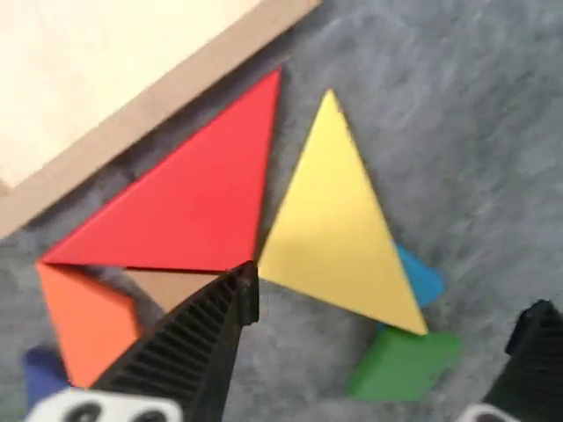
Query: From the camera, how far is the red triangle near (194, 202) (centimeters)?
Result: 13.0
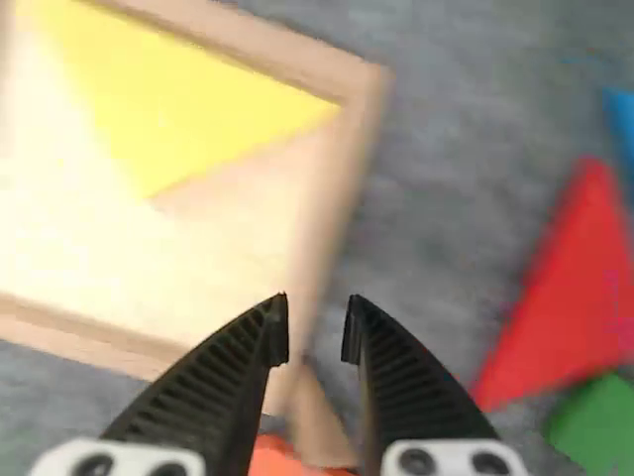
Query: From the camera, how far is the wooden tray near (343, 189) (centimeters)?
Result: 15.1
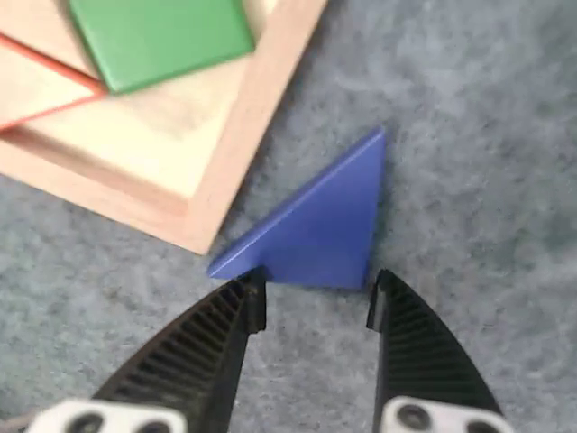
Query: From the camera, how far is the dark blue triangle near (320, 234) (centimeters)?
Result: 11.3
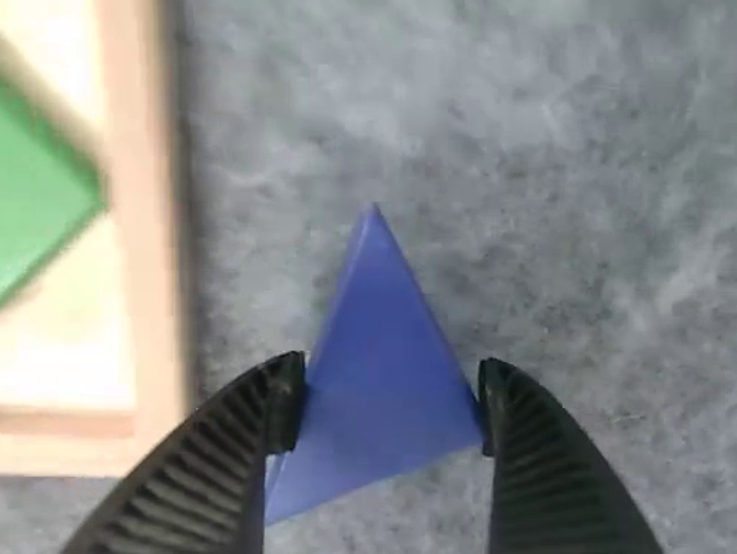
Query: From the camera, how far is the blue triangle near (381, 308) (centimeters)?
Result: 11.1
